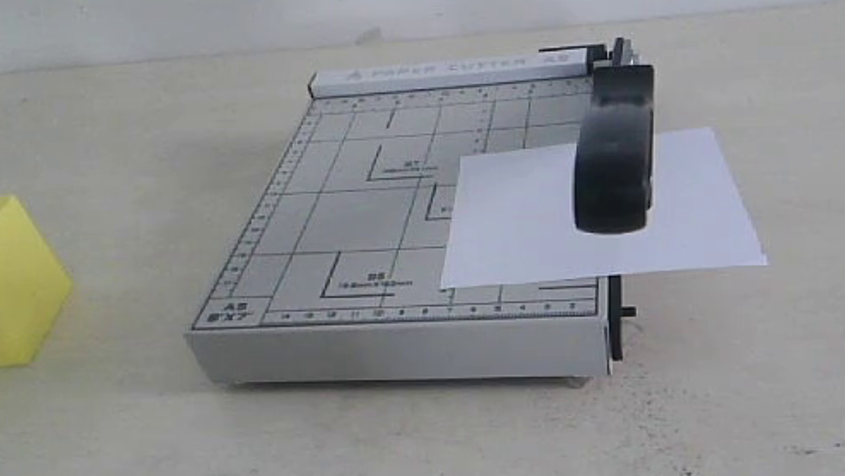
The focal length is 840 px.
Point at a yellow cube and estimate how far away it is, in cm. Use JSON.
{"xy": [16, 278], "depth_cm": 41.0}
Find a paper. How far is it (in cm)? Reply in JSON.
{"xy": [514, 230], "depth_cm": 37.6}
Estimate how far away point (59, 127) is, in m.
0.61
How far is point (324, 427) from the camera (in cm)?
35.8
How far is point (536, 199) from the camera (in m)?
0.39
